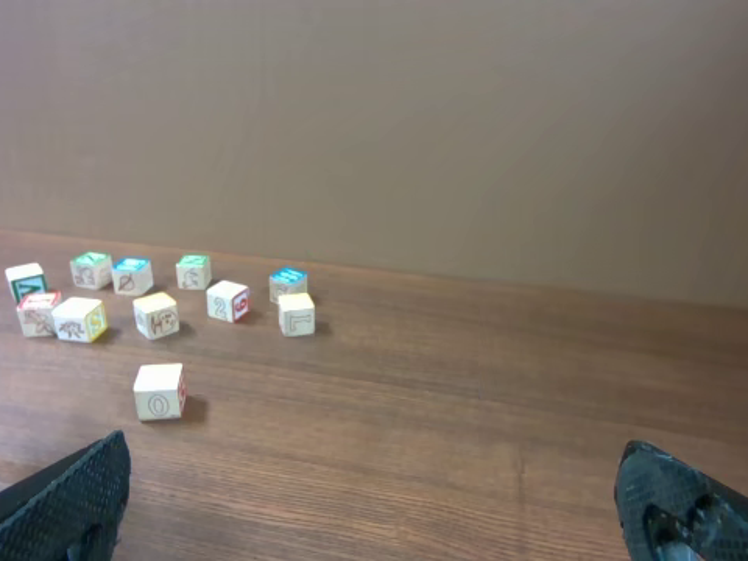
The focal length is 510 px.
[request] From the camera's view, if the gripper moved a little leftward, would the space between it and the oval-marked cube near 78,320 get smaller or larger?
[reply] Smaller
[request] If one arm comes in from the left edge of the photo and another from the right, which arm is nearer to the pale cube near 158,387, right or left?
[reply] Left
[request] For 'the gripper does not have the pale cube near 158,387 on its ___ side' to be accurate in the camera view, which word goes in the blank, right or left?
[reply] Right
